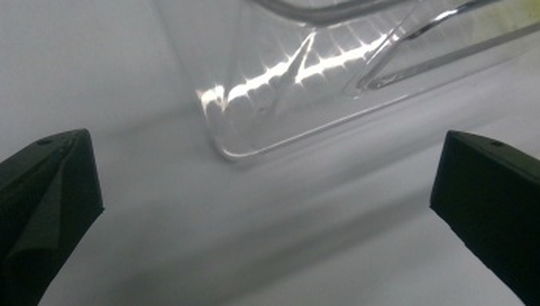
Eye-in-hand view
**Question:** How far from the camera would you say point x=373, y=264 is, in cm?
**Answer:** 11.9 cm from the camera.

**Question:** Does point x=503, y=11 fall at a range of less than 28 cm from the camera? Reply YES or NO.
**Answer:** YES

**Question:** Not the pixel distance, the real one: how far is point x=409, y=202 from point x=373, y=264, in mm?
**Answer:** Around 28 mm.

